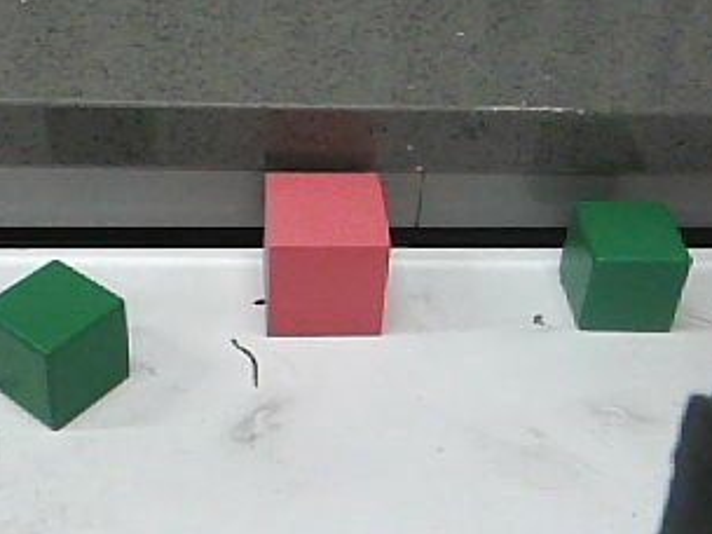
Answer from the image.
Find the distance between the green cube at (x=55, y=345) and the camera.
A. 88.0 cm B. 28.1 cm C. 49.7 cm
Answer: C
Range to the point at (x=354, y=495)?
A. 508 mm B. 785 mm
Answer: A
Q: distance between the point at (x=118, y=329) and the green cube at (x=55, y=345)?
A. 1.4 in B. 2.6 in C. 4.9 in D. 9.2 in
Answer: A
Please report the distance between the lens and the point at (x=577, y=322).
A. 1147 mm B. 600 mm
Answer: B
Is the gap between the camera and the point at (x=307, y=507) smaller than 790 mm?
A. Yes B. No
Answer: A
